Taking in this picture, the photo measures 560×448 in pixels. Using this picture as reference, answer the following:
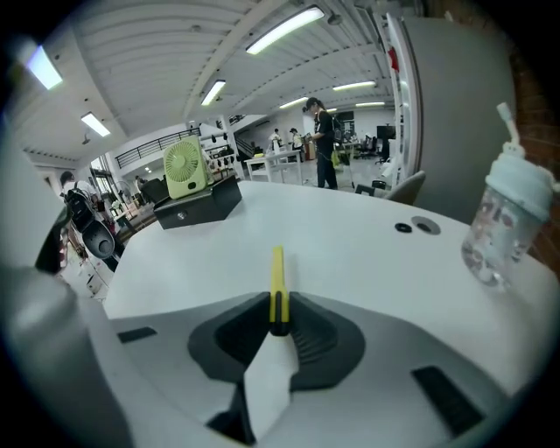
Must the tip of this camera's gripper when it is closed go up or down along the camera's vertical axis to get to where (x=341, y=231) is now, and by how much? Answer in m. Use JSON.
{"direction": "up", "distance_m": 0.043}

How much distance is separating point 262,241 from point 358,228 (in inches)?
6.21

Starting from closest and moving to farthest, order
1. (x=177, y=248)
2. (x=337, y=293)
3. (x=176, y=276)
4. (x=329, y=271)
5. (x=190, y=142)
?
1. (x=337, y=293)
2. (x=329, y=271)
3. (x=176, y=276)
4. (x=177, y=248)
5. (x=190, y=142)

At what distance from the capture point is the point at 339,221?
0.731ft

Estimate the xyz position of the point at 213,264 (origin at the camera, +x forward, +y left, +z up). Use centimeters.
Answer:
(18.4, 10.4, -6.0)

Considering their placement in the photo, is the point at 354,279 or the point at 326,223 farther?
the point at 326,223

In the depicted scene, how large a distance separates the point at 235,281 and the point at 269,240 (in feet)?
0.277

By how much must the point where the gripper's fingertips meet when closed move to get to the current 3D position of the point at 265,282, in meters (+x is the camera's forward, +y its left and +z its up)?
(0.041, 0.012, -0.014)

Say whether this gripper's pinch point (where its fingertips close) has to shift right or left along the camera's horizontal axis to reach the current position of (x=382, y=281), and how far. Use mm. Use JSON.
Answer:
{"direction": "right", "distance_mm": 117}

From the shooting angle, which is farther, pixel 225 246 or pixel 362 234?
pixel 225 246

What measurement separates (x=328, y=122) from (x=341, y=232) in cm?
215.6

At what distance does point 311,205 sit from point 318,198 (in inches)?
1.83

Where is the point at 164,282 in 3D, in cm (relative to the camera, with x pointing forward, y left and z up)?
(16.0, 18.7, -9.1)

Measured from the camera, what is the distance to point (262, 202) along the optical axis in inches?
14.33

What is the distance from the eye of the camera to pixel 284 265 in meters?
0.164

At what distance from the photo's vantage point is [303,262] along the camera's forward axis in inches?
6.42

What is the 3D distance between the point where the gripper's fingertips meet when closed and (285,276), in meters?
0.046

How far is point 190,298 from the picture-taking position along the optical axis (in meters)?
0.135

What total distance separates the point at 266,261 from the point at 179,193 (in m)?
0.334

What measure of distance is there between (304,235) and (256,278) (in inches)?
3.92

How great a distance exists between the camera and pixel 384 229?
7.18 inches

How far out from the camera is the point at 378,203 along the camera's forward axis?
0.832ft

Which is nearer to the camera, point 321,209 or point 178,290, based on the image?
point 178,290

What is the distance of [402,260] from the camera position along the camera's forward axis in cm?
12.9

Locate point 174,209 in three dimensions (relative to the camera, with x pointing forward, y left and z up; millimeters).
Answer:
(295, 285, 42)

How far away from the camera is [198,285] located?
152 mm

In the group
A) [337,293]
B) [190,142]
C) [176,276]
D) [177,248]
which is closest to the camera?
[337,293]
